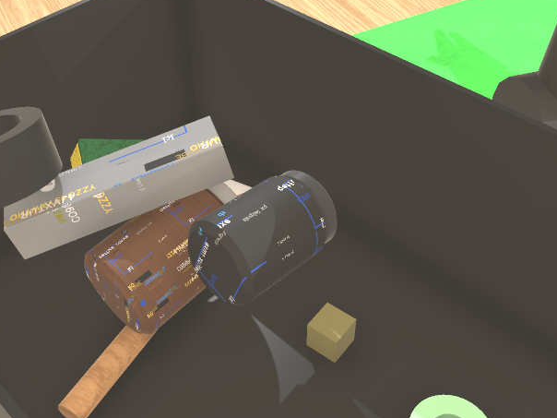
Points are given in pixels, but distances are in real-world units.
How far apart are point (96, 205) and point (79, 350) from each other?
0.485 feet

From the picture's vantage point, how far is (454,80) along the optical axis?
941 millimetres

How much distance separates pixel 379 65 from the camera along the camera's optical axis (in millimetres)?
599

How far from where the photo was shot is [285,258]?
1.806ft

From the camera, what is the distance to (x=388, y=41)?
1012mm

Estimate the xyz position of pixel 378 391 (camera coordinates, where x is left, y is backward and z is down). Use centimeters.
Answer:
(-8.6, -61.0, 15.7)

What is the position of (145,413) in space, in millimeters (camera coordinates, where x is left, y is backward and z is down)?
(113, -597, 174)

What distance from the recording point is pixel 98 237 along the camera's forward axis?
29.18 inches

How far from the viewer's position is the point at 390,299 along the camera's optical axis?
68.0 centimetres

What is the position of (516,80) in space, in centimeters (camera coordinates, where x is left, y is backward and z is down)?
(-23.5, -69.9, -12.7)

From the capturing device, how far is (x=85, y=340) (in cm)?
65.0

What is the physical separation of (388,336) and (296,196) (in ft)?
0.576

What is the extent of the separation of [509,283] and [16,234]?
0.427 m

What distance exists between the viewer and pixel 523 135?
533mm

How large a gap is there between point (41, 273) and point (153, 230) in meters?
0.188

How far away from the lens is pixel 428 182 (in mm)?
633
